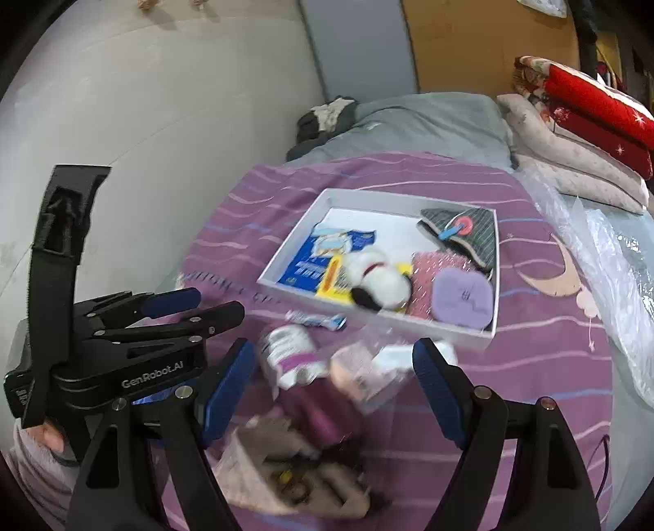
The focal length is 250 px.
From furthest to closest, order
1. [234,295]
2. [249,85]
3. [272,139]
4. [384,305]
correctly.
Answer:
1. [272,139]
2. [249,85]
3. [234,295]
4. [384,305]

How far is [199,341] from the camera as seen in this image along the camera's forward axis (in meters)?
0.109

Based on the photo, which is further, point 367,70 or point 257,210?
point 367,70

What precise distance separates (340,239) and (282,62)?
0.821m

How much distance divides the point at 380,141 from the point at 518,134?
48.1 centimetres

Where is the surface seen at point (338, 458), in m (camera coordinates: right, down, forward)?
(0.004, 0.132, 0.144)

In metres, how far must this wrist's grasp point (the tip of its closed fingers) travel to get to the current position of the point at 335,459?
0.097

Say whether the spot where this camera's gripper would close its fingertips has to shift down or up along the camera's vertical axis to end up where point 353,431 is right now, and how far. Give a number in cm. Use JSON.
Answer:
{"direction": "down", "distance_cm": 7.3}

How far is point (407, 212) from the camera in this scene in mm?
355

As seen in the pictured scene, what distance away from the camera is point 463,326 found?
19.9 centimetres

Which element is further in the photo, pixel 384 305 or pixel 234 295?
pixel 234 295

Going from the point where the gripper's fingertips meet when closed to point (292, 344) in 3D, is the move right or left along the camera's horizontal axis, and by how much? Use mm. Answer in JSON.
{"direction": "left", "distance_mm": 36}

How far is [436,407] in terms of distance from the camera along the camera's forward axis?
3.02 inches

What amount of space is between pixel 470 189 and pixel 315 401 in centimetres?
36.9

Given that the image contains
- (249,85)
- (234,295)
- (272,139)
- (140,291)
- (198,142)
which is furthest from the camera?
(272,139)

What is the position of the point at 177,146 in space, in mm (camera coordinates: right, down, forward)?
(-351, -289, 431)

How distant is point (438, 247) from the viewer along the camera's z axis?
31.2 cm

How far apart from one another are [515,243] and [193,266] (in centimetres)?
44.8

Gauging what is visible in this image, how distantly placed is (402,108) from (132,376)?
0.889 metres

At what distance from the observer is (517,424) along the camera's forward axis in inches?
2.02

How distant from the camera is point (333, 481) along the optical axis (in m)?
0.115

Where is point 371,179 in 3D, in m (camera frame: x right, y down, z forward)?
(0.067, -0.163, 0.408)

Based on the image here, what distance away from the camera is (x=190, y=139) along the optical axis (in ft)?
1.503

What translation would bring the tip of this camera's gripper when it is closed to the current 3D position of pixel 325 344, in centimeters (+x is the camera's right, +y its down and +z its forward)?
(-0.8, 3.6, 11.9)

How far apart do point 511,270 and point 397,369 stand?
0.189 meters

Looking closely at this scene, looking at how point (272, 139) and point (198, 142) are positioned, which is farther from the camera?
point (272, 139)

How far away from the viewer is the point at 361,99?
3.094ft
